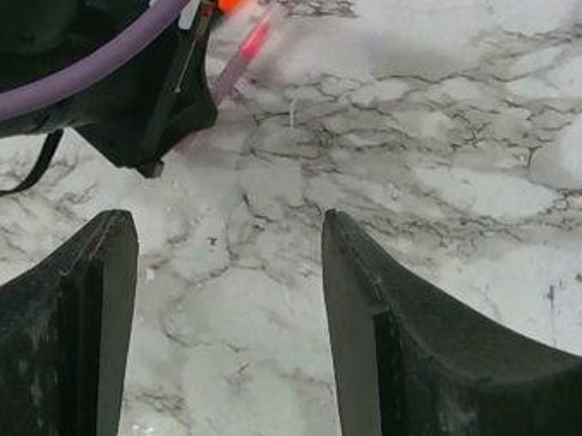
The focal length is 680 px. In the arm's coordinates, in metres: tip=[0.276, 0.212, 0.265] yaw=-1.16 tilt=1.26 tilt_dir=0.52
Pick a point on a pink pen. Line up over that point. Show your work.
Pink pen: at (253, 45)
Where the gripper would land: (397, 331)
Offset right in the picture ≈ -0.077 m
Offset up in the picture ≈ 0.188 m
Picture right, in the arm's axes = (cos(yaw), sin(yaw)) = (cos(-1.16), sin(-1.16)) = (0.399, -0.917)
Picture up, in the arm's axes = (-sin(yaw), cos(yaw)) = (0.917, 0.399)
Move = offset right × picture right + offset up × picture up = -0.077 × (0.399, -0.917) + 0.188 × (0.917, 0.399) = (0.142, 0.146) m
Target = tip + move = (0.276, 0.212) + (0.142, 0.146) = (0.418, 0.358) m
Distance to move = √(0.142² + 0.146²) = 0.204 m
Lined up before the move (within 0.02 m)? 0.204 ≥ 0.02, so no
